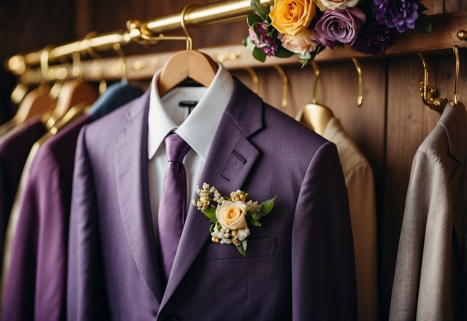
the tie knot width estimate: 4 centimeters.
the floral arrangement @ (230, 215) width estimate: 11 centimeters.
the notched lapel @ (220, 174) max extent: 39 centimeters.
